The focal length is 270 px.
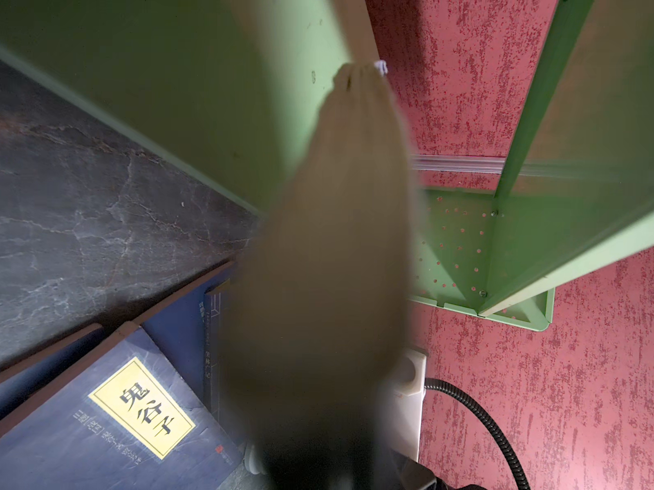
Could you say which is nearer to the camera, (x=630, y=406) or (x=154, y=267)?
(x=154, y=267)

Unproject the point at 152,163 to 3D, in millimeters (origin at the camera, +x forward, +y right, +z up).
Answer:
(224, -135, 60)

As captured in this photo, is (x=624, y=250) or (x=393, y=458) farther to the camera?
(x=393, y=458)

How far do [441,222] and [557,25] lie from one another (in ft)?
1.026

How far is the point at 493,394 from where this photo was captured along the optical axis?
671mm

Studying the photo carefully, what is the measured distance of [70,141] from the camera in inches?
7.12

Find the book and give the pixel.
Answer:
(219, 343)

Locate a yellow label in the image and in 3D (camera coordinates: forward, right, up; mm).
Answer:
[142, 408], at (214, -136, -113)

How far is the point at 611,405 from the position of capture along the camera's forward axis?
0.576 meters

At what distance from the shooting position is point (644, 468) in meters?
0.537

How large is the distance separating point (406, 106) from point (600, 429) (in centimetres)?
81.6

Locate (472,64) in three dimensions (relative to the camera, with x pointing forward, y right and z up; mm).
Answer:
(481, 266, 308)

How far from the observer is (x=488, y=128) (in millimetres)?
635

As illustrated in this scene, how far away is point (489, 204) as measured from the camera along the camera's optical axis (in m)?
0.447

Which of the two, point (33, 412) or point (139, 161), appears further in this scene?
point (139, 161)

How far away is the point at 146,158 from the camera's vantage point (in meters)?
0.220

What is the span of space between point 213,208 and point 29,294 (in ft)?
0.455

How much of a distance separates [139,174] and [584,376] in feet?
2.960

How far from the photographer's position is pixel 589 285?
0.630m
